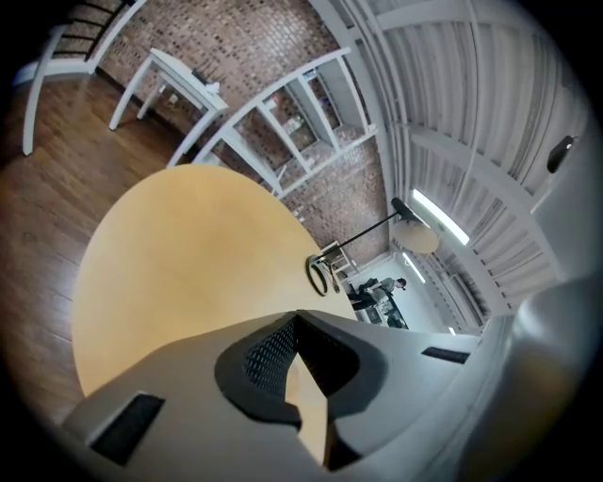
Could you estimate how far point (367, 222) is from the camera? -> Somewhere near 3.711 meters.
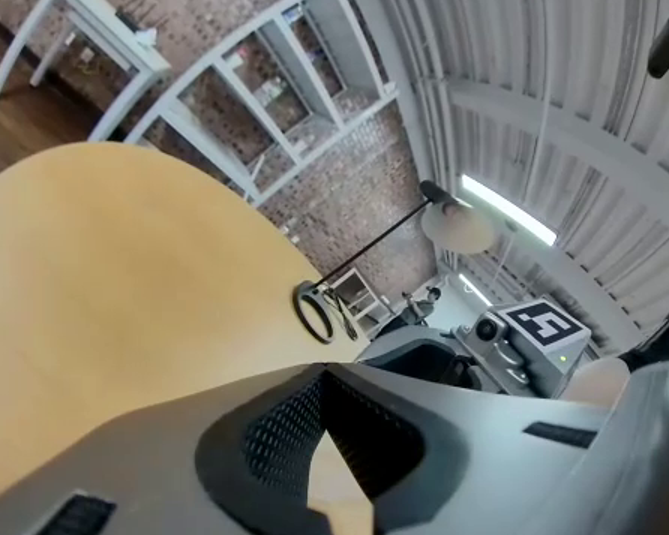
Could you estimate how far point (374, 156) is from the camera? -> Somewhere near 2.588 meters.
